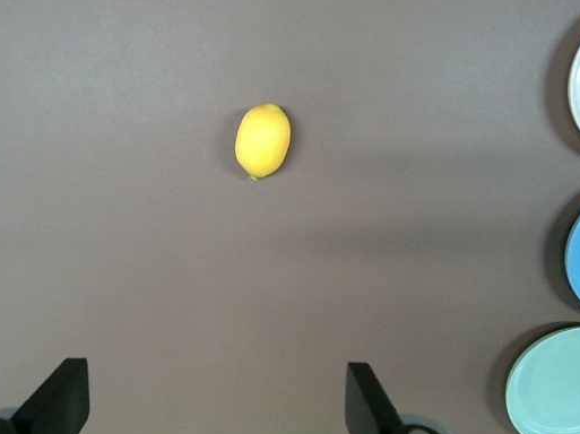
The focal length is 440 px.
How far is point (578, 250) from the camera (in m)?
0.55
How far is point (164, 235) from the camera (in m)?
0.59
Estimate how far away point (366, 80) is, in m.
0.53
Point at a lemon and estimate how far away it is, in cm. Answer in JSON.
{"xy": [262, 135], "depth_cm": 49.6}
